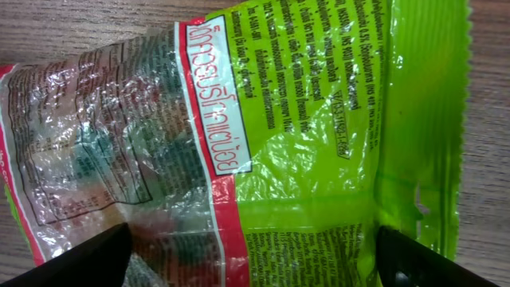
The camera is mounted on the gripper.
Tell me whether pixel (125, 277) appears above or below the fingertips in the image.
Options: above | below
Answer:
below
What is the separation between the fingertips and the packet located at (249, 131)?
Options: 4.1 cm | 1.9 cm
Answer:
4.1 cm
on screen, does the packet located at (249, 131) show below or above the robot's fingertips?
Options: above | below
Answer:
above
